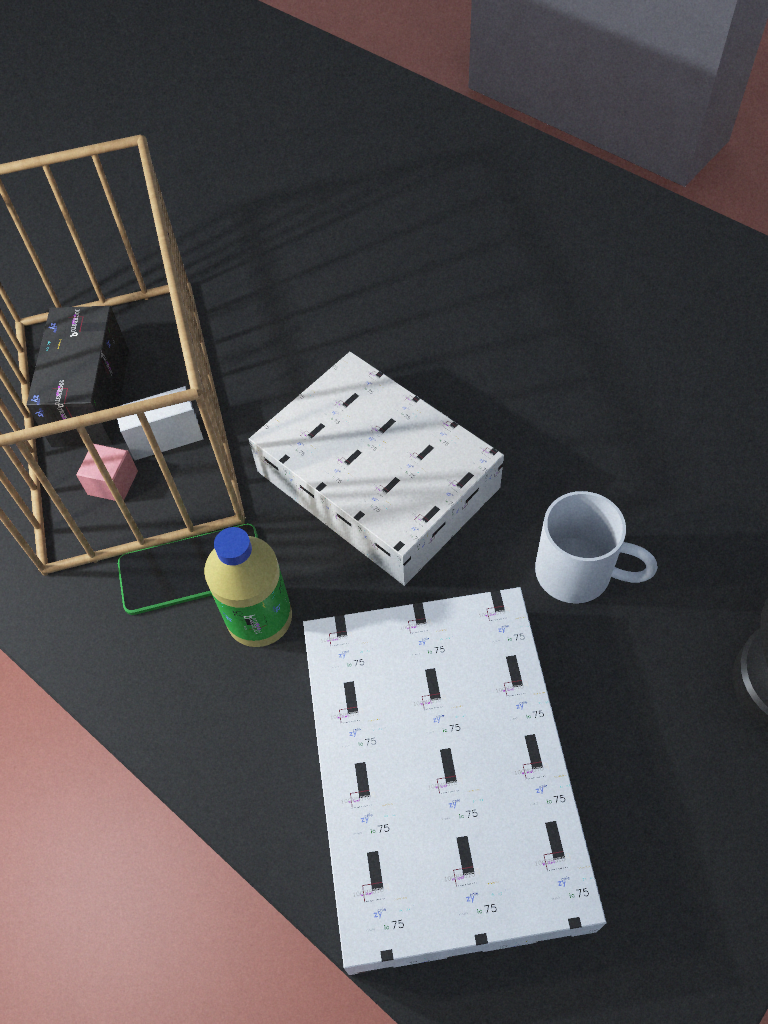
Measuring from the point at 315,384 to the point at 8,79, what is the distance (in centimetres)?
81.0

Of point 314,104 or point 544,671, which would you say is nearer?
point 544,671

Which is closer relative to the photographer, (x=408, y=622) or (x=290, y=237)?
(x=408, y=622)

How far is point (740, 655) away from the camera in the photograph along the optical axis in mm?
843

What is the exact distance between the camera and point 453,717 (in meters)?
0.80

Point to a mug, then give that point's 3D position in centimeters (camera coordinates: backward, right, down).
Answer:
(585, 537), at (-93.1, 20.0, 2.5)

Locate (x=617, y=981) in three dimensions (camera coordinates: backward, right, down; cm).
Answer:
(-73.5, 18.3, 36.8)

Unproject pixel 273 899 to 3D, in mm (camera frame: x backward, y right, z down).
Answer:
(-778, -92, 321)

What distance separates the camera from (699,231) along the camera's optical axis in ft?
3.80

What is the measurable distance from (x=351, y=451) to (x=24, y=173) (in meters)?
0.69

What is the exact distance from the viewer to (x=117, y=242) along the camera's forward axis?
1196mm

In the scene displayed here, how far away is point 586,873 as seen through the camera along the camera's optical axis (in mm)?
727

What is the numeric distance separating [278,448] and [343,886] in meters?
0.42

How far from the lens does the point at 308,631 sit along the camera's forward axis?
2.771ft

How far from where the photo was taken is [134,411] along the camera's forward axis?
2.557ft

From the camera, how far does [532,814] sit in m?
0.75

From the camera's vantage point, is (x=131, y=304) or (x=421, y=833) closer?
(x=421, y=833)

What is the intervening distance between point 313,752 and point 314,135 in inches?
33.86

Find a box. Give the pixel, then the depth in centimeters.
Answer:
(164, 425), 98.7 centimeters
